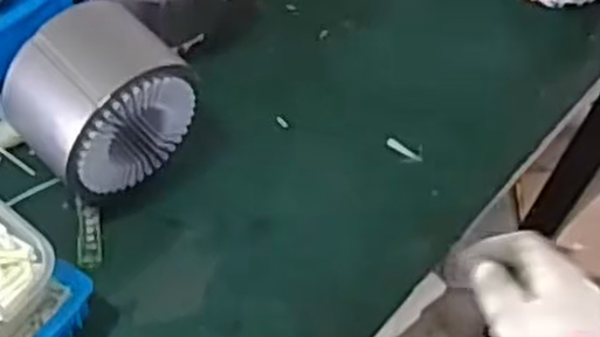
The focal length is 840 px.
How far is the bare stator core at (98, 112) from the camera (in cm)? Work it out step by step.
Edge pixels: (35, 33), (165, 164)
Real size ≈ 17.1 cm
Size in pixels = √((165 - 35)² + (164 - 33)²) = 185 px
Depth = focal length × real size / size in pixels = 840 × 17.1 / 185 = 77.6 cm
